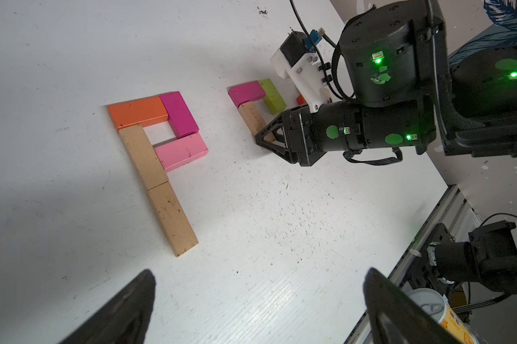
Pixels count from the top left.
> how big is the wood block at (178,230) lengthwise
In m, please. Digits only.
0.074
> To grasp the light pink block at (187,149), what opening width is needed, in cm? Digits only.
3.1
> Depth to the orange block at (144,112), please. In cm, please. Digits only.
26.3
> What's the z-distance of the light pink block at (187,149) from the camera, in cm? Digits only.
27.0
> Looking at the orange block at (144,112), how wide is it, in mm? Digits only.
31
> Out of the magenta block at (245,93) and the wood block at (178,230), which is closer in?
wood block
